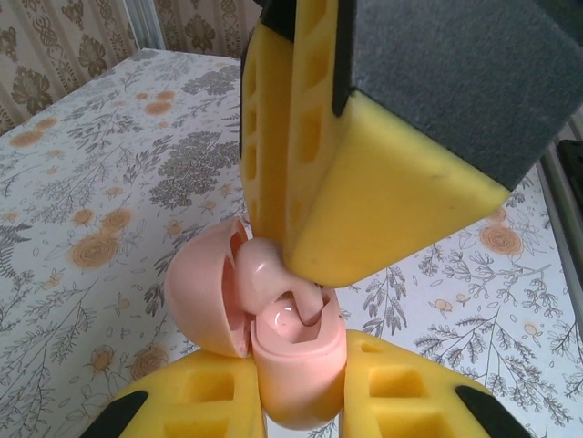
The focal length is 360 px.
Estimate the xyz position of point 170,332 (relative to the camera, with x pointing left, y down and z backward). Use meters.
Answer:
(0.100, 0.091, -0.285)

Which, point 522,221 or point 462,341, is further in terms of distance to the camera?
point 522,221

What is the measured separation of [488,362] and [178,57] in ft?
2.297

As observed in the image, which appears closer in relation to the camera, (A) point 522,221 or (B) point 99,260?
(B) point 99,260

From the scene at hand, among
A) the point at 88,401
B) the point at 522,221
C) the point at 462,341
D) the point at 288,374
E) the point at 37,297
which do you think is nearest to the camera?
the point at 288,374

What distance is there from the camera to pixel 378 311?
0.971 ft

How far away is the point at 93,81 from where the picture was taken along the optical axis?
61.5 cm

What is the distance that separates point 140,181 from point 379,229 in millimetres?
413

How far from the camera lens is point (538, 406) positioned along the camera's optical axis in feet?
0.796

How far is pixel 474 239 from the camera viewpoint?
13.79 inches

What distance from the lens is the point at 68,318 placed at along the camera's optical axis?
29.4 centimetres

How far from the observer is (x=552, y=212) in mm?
377

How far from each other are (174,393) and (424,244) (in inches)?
2.07

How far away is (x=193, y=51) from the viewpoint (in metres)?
0.756

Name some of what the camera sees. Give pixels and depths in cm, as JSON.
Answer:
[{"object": "open charging case", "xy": [299, 360], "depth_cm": 6.6}]

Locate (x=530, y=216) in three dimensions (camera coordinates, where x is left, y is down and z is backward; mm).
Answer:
(-249, -3, -371)

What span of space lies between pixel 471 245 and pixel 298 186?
0.329 metres

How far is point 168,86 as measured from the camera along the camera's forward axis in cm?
59.8
